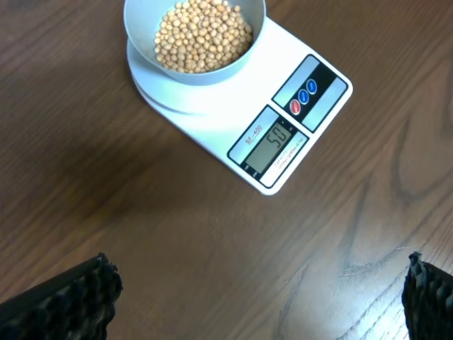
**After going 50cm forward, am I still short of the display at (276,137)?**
Nope

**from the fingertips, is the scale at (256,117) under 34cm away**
Yep

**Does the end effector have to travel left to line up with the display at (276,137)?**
Nope

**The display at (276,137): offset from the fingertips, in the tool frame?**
Right by 1.3cm, down by 3.4cm and forward by 22.1cm

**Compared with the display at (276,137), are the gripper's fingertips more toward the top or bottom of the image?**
Bottom

